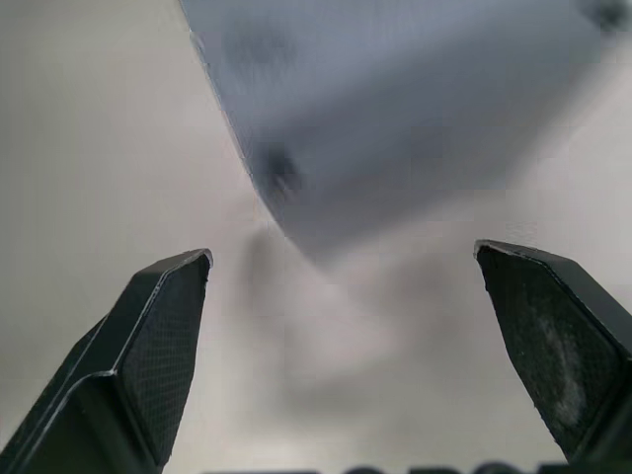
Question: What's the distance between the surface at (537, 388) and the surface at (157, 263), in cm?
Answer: 8.2 cm

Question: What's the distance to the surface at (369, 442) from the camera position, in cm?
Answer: 10.5 cm

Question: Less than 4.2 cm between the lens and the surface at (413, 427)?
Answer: Nope

